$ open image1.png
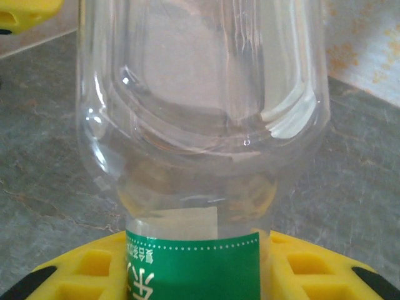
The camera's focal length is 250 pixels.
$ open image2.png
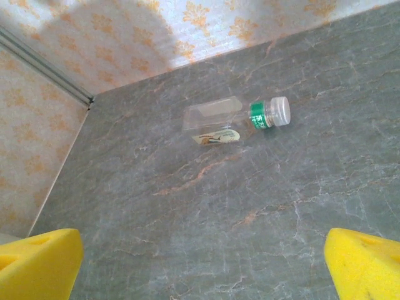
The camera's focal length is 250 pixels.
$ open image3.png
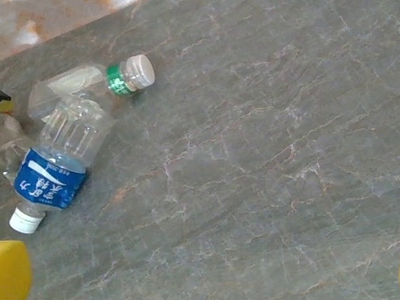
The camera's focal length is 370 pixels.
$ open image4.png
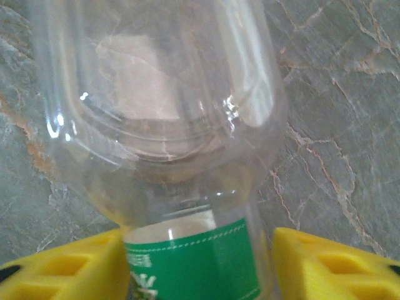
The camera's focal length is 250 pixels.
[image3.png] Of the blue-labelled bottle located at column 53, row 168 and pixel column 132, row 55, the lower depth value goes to the blue-labelled bottle located at column 53, row 168.
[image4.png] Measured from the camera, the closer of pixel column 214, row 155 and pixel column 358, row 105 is pixel column 214, row 155.
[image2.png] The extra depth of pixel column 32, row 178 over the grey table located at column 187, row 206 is 28.6 centimeters.
